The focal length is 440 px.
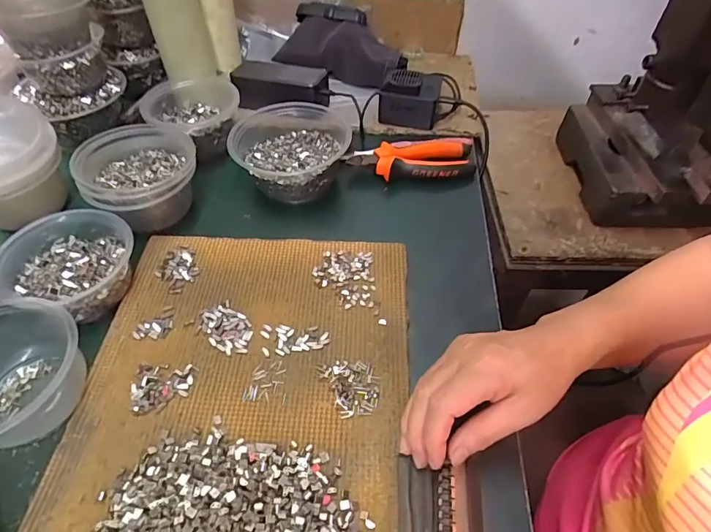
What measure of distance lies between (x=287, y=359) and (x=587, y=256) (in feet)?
1.115

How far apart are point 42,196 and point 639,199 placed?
649 mm

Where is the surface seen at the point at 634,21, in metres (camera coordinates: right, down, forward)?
(0.422, -0.370, 0.671)

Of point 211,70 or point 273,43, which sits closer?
point 211,70

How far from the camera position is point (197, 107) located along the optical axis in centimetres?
58.9

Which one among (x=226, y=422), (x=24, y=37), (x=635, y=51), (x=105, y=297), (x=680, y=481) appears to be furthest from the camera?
(x=635, y=51)

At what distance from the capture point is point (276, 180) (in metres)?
0.474

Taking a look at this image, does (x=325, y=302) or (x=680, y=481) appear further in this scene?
(x=325, y=302)

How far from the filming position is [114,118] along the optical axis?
22.52 inches

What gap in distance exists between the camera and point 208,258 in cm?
45.0

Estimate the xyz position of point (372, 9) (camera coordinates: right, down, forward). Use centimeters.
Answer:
(2.6, -39.0, 67.3)

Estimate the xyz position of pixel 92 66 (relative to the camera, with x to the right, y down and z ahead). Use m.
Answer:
(-0.317, -0.242, 0.535)

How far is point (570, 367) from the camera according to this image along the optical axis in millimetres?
302

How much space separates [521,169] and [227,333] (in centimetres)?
41.2

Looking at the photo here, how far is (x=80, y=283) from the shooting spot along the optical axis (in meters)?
0.392

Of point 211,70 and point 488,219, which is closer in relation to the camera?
point 488,219

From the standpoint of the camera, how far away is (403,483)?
31.3 centimetres

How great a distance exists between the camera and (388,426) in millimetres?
339

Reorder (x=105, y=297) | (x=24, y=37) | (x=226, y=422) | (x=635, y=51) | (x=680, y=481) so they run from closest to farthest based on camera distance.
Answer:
(x=680, y=481) < (x=226, y=422) < (x=105, y=297) < (x=24, y=37) < (x=635, y=51)

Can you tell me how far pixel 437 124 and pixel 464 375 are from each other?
0.398 m

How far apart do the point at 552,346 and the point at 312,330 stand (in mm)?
195

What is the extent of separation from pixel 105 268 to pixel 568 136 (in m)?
0.553

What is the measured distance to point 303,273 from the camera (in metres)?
0.435
